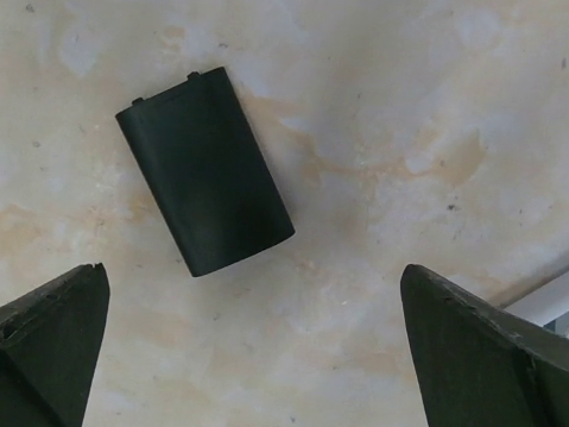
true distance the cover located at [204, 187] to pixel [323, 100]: 0.050m
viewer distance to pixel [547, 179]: 0.189m
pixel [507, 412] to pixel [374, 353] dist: 0.120m
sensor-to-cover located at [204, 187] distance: 0.170m
